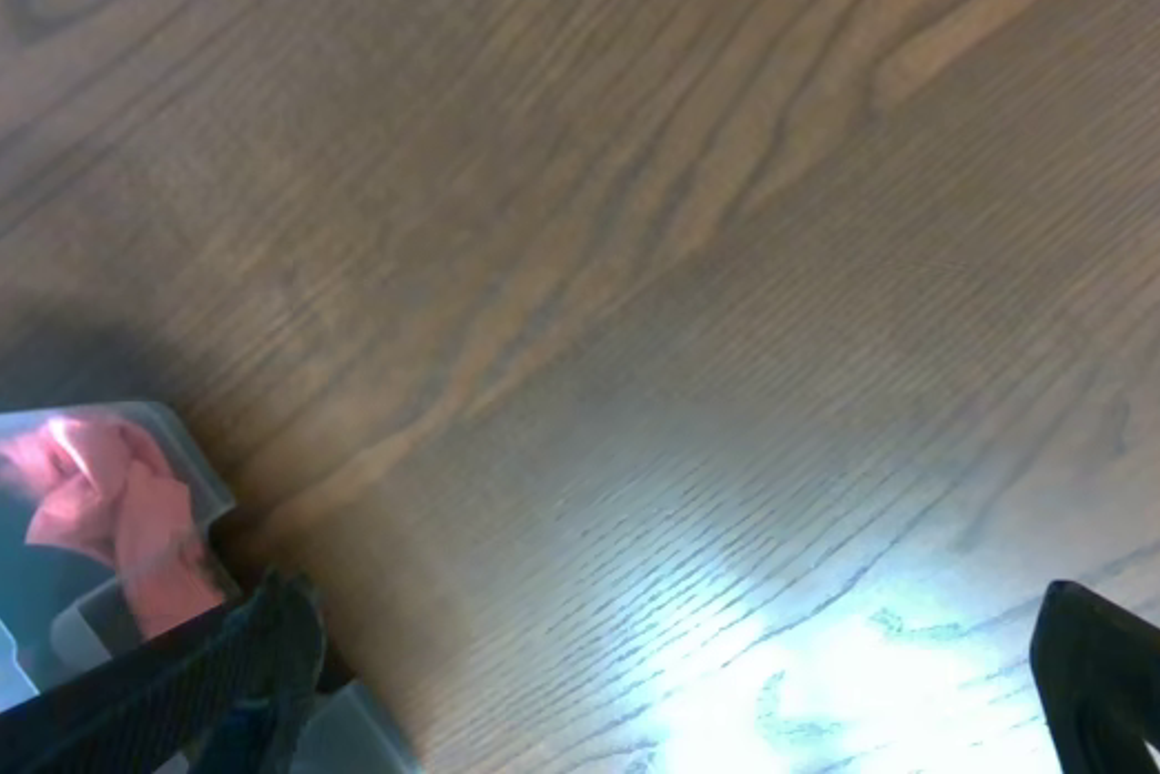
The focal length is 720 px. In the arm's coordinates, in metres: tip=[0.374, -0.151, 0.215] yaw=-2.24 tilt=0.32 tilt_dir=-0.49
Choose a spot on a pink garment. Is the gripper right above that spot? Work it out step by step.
Pink garment: pixel (89, 464)
Spot straight below the gripper: (711, 394)
Gap right in the picture ≈ -0.249 m
Gap up in the picture ≈ -0.024 m
Picture right, in the arm's axes = (cos(yaw), sin(yaw)) = (cos(-2.24), sin(-2.24)) = (-0.620, -0.784)
Picture up, in the arm's axes = (-sin(yaw), cos(yaw)) = (0.784, -0.620)
Move = gap right * picture right + gap up * picture up = -0.249 * (-0.620, -0.784) + (-0.024) * (0.784, -0.620) = (0.136, 0.210) m
New position = tip + move = (0.374, -0.151) + (0.136, 0.210) = (0.510, 0.059) m
Distance to move = sqrt(0.136^2 + 0.210^2) = 0.250 m
Lined up (within 0.02 m)? 0.250 >= 0.02, so no
